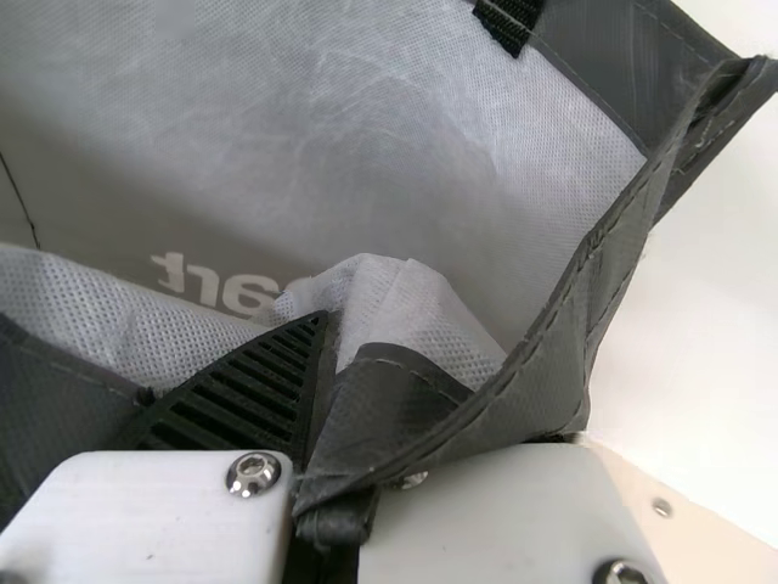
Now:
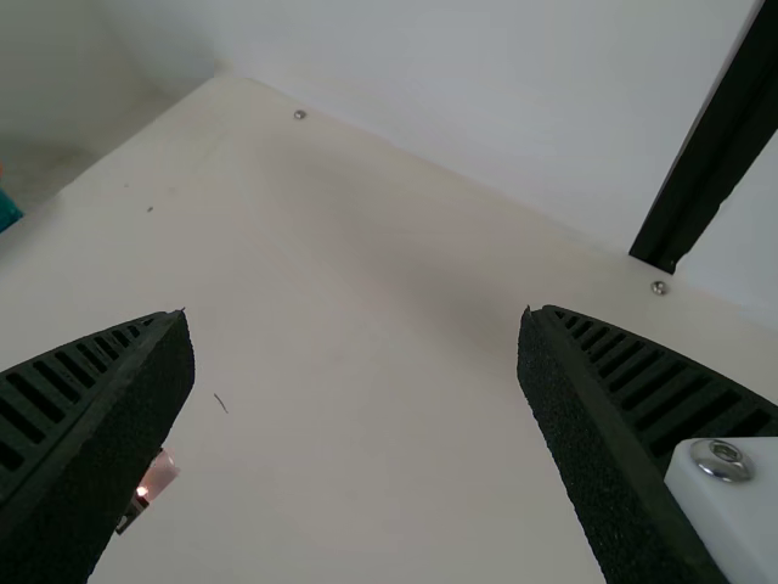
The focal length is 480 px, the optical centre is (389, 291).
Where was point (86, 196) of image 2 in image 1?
out of view
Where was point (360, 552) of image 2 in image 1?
out of view
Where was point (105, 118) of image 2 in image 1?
out of view
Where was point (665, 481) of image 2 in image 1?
on the gripper
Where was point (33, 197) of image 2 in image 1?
out of view
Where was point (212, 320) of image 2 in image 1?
out of view
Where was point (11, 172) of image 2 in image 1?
out of view
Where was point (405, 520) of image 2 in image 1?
out of view
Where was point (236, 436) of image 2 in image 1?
out of view
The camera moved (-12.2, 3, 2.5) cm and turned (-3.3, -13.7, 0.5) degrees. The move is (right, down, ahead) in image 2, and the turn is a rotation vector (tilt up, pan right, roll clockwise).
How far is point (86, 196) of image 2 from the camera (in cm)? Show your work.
Match in image 1: out of view, so can't triangulate
Depth ≈ 54.3 cm
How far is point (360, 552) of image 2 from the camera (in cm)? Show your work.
Match in image 1: out of view, so can't triangulate
Depth ≈ 32.6 cm
